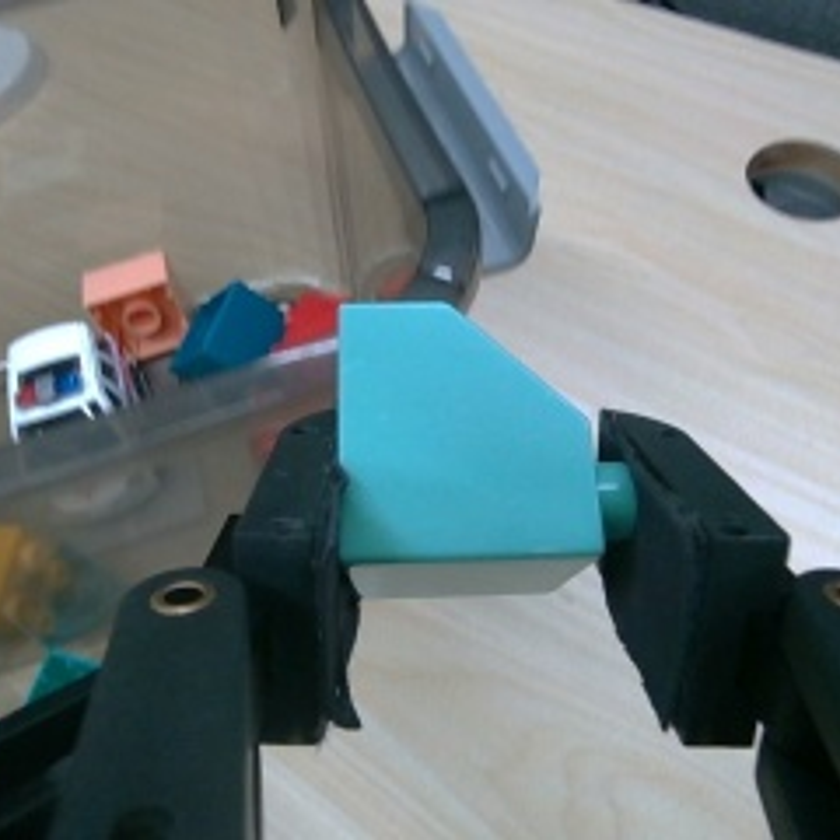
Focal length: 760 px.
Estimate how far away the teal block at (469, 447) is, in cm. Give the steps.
Real size ≈ 3.0 cm
Endpoints: (337, 452), (596, 443)
Size in the image = sqrt((596 - 337)^2 + (452 - 443)^2) = 259 px
Distance from the camera = focal length * real size / size in the image = 760 * 3.0 / 259 = 8.8 cm
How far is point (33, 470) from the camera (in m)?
0.13
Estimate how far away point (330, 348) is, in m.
0.14
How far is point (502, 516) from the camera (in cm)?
8.5
